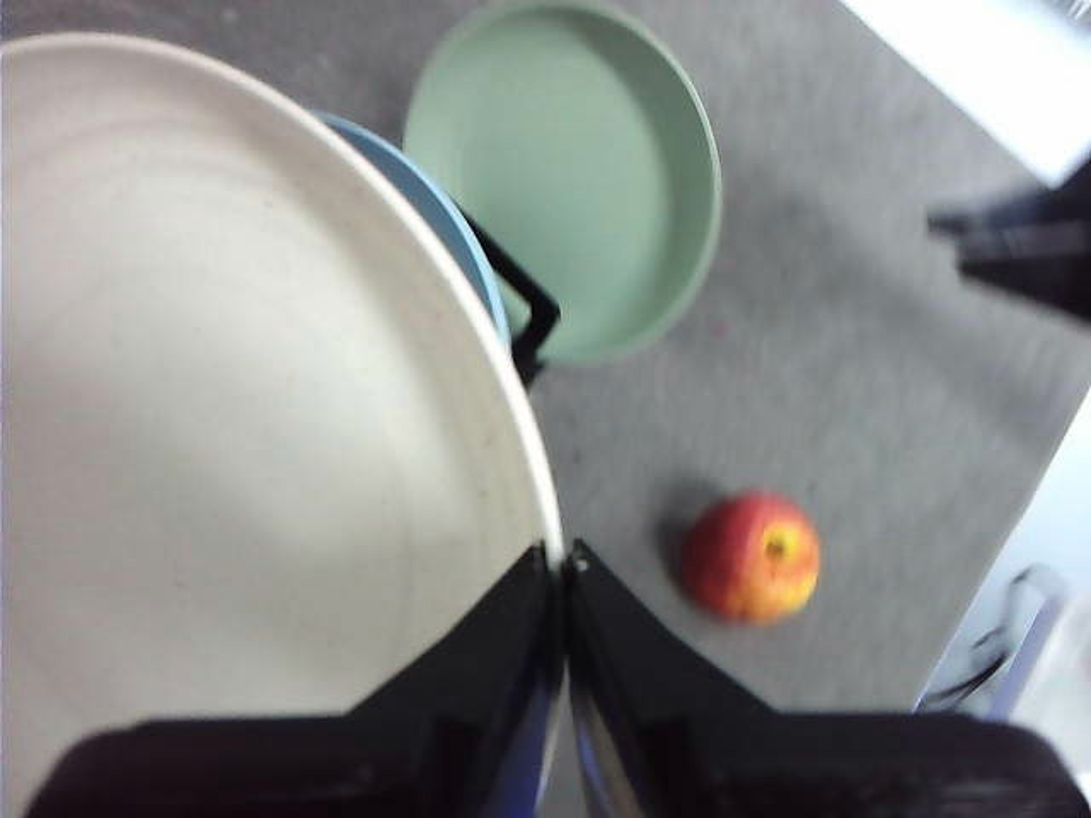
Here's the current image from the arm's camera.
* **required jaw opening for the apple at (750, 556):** 7.8 cm
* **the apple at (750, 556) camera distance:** 41.7 cm
